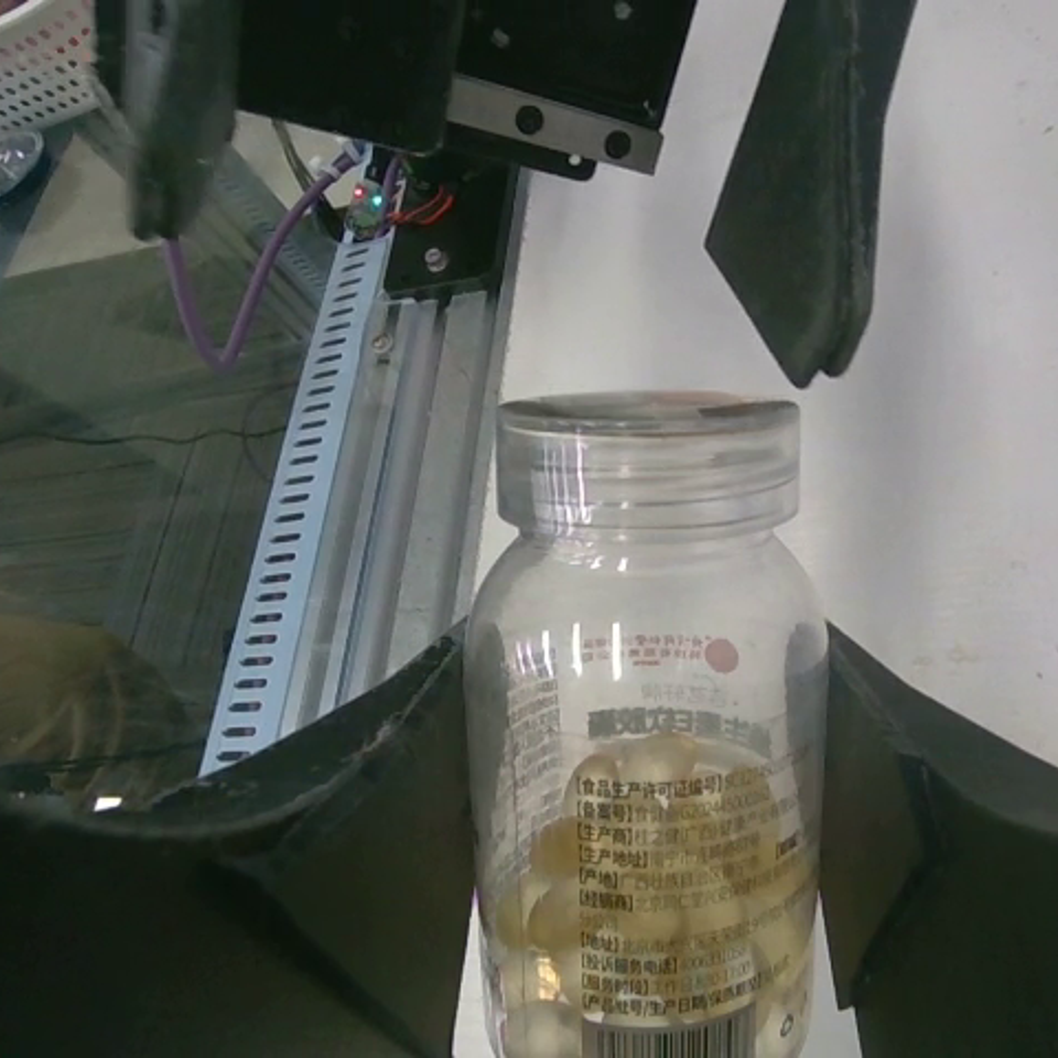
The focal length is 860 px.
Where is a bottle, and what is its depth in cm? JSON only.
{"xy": [646, 644], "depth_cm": 9.8}
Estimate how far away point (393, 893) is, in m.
0.087
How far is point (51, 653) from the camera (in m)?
0.454
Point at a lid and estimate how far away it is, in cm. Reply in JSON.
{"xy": [589, 461], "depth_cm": 9.5}
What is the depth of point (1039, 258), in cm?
37.8
